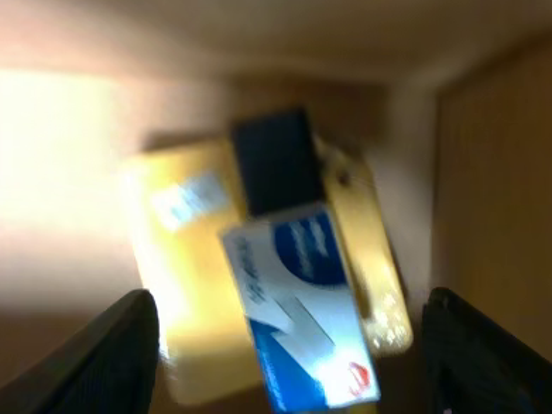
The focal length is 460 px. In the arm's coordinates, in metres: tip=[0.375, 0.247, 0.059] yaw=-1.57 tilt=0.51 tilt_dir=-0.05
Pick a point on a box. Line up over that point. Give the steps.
Box: pixel (285, 257)
Where the gripper would land: (283, 301)
Offset right in the image ≈ 0.000 m
Offset up in the image ≈ 0.011 m
Image right, in the arm's axes = (cos(yaw), sin(yaw)) = (cos(-1.57), sin(-1.57)) = (0.001, -1.000)
Image up, in the arm's axes = (-sin(yaw), cos(yaw)) = (1.000, 0.001)
Move = offset right × image right + offset up × image up = 0.000 × (0.001, -1.000) + 0.011 × (1.000, 0.001) = (0.011, 0.000) m
Goal = tip + move = (0.375, 0.247) + (0.011, 0.000) = (0.386, 0.247) m
Distance to move = √(0.011² + 0.000²) = 0.011 m
Lined up already (within 0.02 m)? 0.011 < 0.02, so yes
